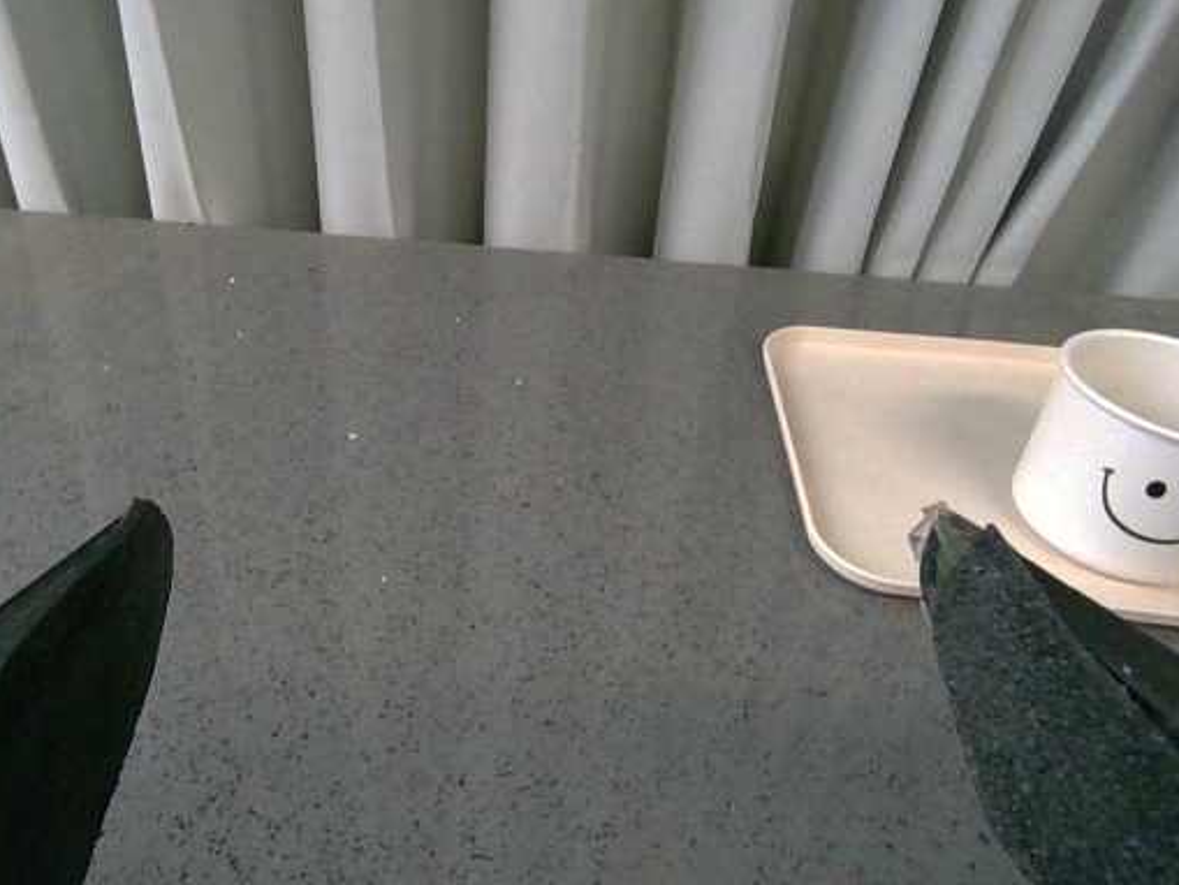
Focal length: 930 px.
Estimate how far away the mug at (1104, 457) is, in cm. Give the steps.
True size ≈ 11.3 cm
Edge pixels: (1104, 330), (1104, 573)
Apparent size = 573 - 330 = 243 px
Depth = focal length × true size / apparent size = 930 × 11.3 / 243 = 43.2 cm
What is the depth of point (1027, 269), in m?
0.691
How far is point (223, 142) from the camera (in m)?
0.714
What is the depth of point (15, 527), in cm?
44.8
